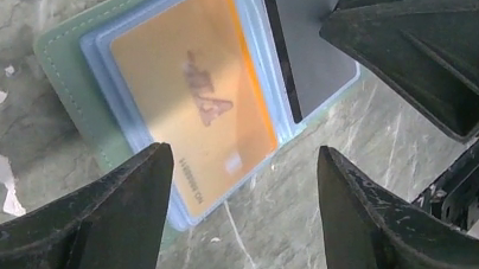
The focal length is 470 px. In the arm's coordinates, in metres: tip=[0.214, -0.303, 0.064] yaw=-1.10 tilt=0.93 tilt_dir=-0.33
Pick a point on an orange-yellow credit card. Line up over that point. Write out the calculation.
Orange-yellow credit card: pixel (185, 63)
Where the gripper would land: (185, 126)
Error right in the picture ≈ 0.001 m
Error up in the picture ≈ 0.025 m
Picture right, in the arm's axes = (cos(yaw), sin(yaw)) = (cos(-1.10), sin(-1.10)) = (0.454, -0.891)
Picture up, in the arm's axes = (-sin(yaw), cos(yaw)) = (0.891, 0.454)
Move = error right × picture right + error up × picture up = 0.001 × (0.454, -0.891) + 0.025 × (0.891, 0.454) = (0.023, 0.010) m
New position = tip + move = (0.214, -0.303) + (0.023, 0.010) = (0.237, -0.293) m
Length of the move = √(0.023² + 0.010²) = 0.025 m
Already lined up (within 0.02 m)? 0.025 ≥ 0.02, so no
